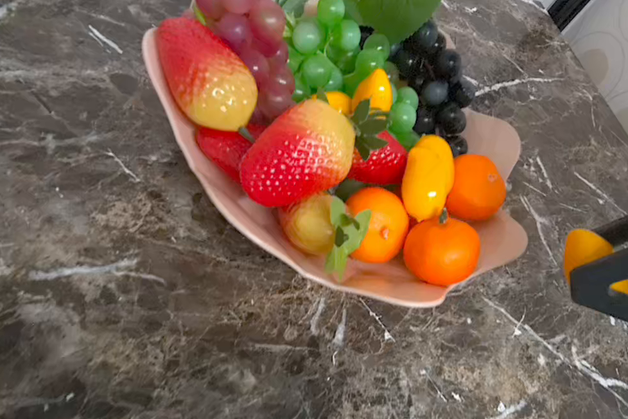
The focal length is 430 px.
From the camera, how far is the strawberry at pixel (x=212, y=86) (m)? 0.201 metres
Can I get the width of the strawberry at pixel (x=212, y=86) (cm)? 3.6 centimetres
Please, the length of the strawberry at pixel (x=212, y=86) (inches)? 2.3 inches
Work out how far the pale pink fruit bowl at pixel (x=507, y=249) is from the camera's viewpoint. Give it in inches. 10.3 inches
